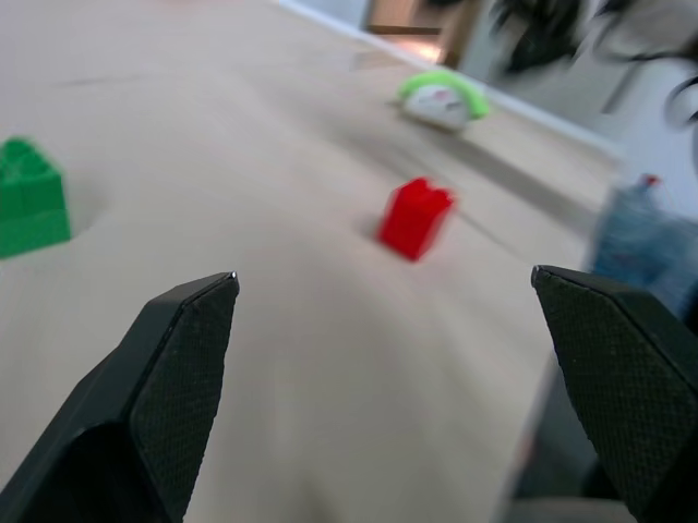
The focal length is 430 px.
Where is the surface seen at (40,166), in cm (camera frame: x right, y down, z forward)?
(-13.7, -4.2, 18.7)

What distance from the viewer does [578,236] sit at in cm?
36.4

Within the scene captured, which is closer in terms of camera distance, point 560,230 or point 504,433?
point 504,433

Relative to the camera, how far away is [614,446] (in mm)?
72

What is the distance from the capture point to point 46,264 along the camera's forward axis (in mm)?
193

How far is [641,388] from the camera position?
2.56 inches

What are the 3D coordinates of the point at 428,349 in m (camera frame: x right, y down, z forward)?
(0.039, 0.044, 0.213)

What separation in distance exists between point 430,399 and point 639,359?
133mm

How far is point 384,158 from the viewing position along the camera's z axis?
379mm

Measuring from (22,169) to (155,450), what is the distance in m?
0.179

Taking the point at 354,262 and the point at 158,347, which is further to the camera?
the point at 354,262

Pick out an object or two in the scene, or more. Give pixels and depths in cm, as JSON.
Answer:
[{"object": "green-capped white mushroom toy", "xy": [438, 98], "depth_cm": 44.3}, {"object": "red cube", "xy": [414, 216], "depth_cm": 25.1}]

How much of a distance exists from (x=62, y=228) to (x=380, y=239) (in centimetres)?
17.2

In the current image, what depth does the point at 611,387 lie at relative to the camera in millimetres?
72

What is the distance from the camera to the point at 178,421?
6.8cm

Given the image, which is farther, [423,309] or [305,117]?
[305,117]

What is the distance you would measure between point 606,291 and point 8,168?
0.732ft

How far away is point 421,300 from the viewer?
0.241 meters
